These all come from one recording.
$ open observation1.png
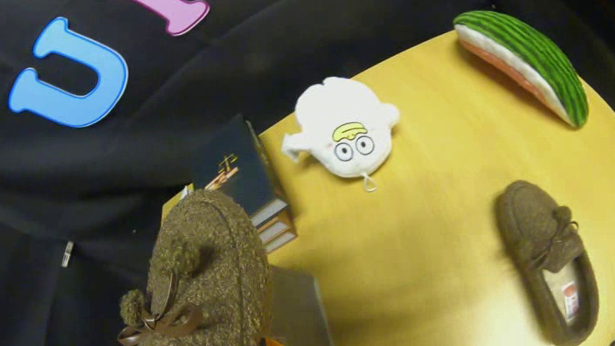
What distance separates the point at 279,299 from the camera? 30 centimeters.
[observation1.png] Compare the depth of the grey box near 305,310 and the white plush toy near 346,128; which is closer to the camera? That's the grey box.
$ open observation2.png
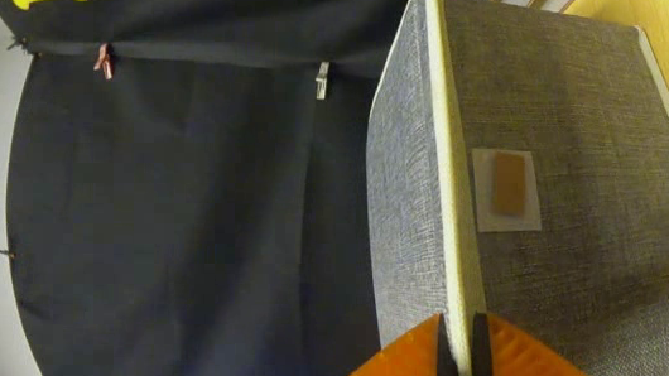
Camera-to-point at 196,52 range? About 114 centimeters from the camera.
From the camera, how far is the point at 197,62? I'd say 117 centimeters.
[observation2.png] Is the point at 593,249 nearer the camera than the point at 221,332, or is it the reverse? It's the point at 593,249.
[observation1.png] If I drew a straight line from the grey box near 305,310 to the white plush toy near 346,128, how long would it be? Roughly 30 centimeters in a straight line.
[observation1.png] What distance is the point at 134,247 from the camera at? Maybe 93 centimeters.
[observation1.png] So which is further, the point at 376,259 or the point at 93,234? It's the point at 93,234.
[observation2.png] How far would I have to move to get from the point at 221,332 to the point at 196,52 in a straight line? Looks like 89 centimeters.
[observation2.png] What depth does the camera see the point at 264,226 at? It's roughly 109 centimeters from the lens.
